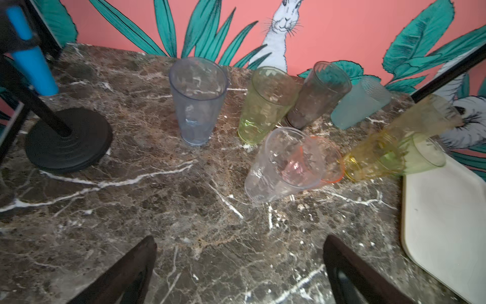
[INFO] the black stand @ <68, 140> depth (meters): 0.276
